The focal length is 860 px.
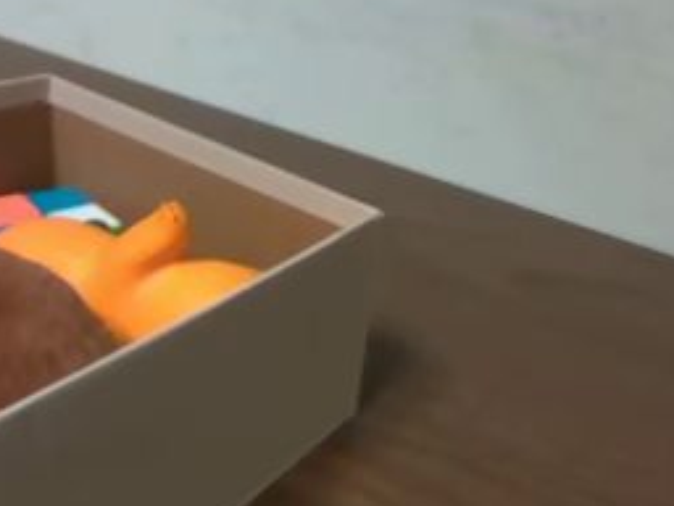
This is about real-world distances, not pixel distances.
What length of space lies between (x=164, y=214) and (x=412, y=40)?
1.073 ft

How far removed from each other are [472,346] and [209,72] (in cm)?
36.6

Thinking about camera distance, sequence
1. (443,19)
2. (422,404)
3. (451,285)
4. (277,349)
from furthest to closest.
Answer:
1. (443,19)
2. (451,285)
3. (422,404)
4. (277,349)

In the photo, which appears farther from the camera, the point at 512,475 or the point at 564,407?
the point at 564,407

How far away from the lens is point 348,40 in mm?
650

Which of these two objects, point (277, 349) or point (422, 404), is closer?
point (277, 349)

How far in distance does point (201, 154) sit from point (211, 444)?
0.147 metres

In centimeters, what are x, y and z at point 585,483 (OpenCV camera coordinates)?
(11.0, 10.3, 36.3)

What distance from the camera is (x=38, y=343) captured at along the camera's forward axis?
0.280m

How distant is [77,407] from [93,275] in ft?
0.364

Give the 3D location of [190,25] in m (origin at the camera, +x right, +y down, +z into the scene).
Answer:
(-0.106, -0.173, 0.709)

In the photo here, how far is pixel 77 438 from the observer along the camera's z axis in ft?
0.807

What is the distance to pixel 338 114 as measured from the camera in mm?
677

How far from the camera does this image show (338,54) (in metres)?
0.657

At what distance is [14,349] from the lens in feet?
0.909

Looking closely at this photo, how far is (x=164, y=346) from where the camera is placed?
262 millimetres

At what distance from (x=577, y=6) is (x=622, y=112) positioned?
0.249ft

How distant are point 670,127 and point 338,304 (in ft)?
1.078

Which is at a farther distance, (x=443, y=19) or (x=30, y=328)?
(x=443, y=19)

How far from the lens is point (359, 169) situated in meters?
0.654

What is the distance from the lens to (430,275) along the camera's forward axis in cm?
52.0

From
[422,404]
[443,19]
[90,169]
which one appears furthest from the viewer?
[443,19]

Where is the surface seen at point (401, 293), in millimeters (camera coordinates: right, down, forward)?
(39, 24, 497)
